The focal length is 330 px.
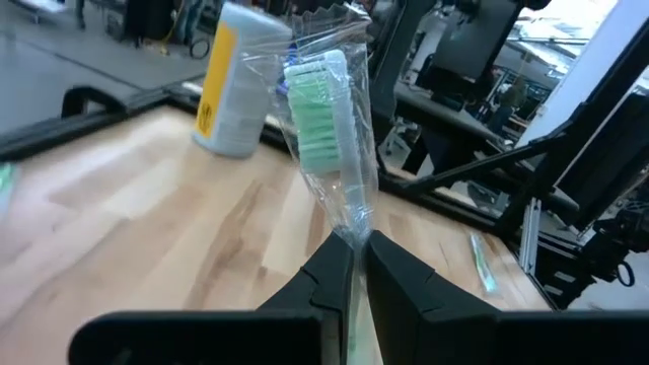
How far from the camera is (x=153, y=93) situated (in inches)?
23.36

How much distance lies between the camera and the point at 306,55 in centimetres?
11.0

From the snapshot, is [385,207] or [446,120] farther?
[446,120]

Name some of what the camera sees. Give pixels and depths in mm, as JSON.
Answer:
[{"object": "wrapped toothbrush", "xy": [321, 106], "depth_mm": 107}]

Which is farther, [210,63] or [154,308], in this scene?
[210,63]

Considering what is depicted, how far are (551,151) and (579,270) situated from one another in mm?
294

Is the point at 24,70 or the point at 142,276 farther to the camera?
the point at 24,70

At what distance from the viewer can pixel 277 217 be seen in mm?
439

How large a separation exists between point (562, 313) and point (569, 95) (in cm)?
468.8

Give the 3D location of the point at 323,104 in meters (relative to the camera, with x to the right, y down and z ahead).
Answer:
(-0.001, -0.026, 0.107)

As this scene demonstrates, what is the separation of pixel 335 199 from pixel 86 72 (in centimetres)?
348.6

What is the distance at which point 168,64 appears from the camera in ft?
12.43

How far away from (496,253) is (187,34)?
4.92 meters

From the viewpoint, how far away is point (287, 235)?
1.352 feet

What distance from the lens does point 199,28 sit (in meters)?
4.72

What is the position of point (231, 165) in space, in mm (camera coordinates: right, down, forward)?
(-149, -32, 512)

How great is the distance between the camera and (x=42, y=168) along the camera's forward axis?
34.3 cm

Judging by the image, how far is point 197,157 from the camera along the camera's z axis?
0.49m
